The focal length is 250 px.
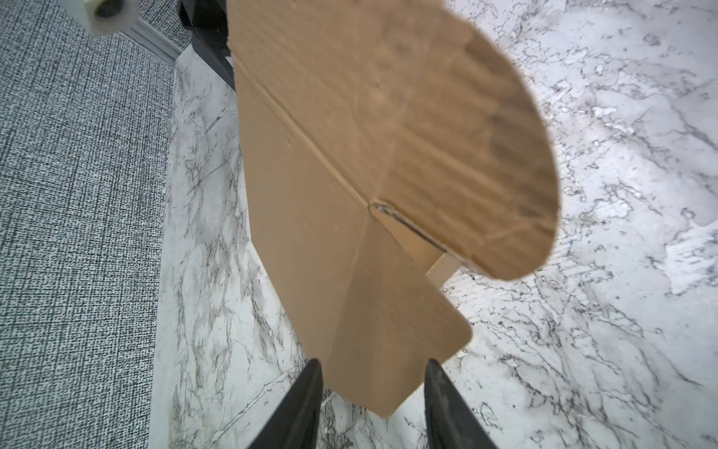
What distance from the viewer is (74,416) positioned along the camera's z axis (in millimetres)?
316

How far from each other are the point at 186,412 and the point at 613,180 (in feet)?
1.518

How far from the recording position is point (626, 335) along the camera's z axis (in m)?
0.145

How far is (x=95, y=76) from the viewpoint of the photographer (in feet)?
1.565

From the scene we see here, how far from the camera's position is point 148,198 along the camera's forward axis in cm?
46.9

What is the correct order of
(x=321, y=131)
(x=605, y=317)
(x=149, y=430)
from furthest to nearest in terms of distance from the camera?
(x=149, y=430)
(x=605, y=317)
(x=321, y=131)

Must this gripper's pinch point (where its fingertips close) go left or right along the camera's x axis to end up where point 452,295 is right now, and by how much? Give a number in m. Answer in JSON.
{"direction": "right", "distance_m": 0.065}

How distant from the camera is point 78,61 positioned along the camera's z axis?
464 millimetres

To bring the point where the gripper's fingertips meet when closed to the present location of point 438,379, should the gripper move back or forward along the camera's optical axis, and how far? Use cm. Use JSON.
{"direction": "back", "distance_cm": 1.9}

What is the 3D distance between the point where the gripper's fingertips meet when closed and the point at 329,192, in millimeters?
66

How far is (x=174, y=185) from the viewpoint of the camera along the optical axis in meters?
0.444

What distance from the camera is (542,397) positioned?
6.13 inches

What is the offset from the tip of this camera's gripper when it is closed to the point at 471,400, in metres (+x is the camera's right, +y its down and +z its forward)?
(0.071, 0.059, 0.077)

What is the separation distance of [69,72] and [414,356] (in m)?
0.714

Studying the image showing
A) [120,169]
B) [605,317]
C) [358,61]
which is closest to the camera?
[358,61]

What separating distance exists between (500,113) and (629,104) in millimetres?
196

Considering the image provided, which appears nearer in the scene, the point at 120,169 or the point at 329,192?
the point at 329,192

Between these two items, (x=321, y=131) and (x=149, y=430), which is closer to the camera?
(x=321, y=131)

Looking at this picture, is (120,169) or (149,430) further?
(120,169)

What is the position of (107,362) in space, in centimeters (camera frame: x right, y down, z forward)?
(-36.7, 17.7, 35.4)

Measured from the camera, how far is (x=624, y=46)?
17.6 centimetres

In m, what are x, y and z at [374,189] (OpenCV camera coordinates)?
(0.002, -0.012, 0.079)

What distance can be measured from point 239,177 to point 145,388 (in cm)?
31.0

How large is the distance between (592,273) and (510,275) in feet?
0.466

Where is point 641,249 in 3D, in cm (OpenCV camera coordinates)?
(16.4, 1.1, 15.0)

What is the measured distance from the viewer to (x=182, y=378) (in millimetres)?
317

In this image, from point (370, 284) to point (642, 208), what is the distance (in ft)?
0.579
